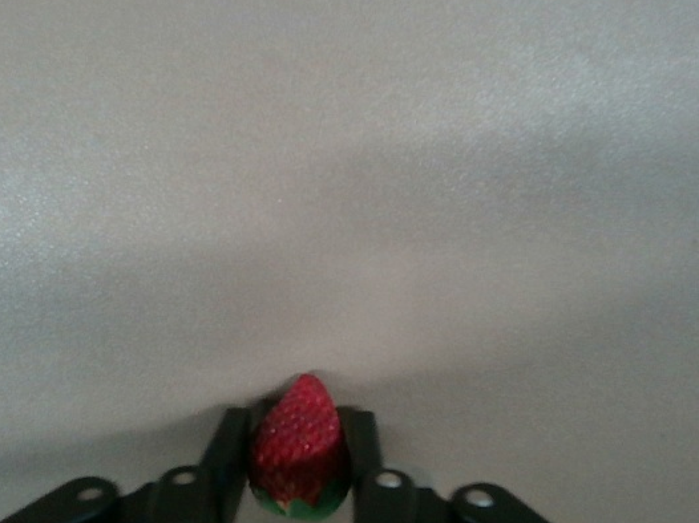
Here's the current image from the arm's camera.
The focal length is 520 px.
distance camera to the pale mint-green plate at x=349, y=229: No pale mint-green plate in this image.
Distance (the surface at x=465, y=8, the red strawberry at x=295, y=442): 13.1 cm.
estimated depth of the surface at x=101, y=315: 15.3 cm.
